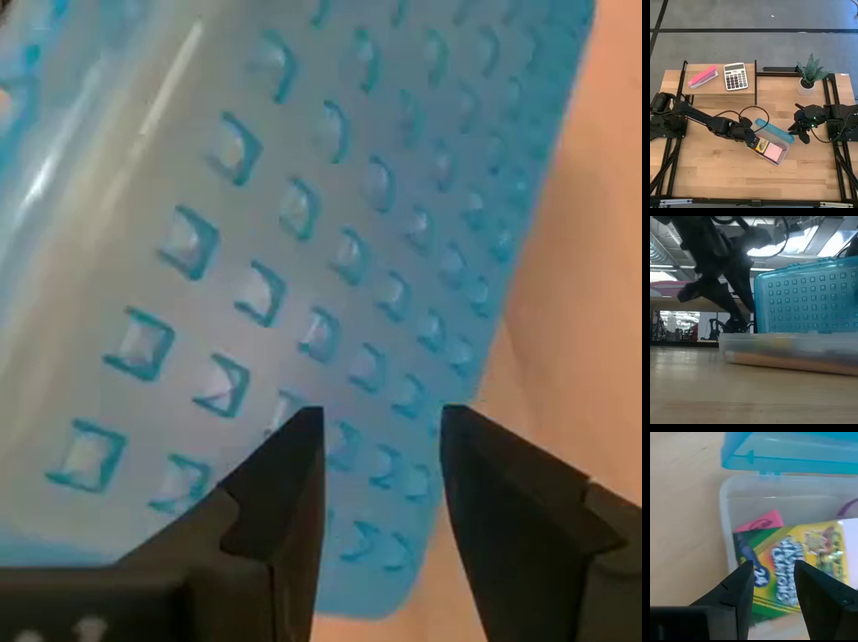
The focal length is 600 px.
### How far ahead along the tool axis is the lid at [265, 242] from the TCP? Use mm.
17

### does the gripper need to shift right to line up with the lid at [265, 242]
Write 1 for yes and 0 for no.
0

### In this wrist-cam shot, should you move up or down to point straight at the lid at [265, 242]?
up

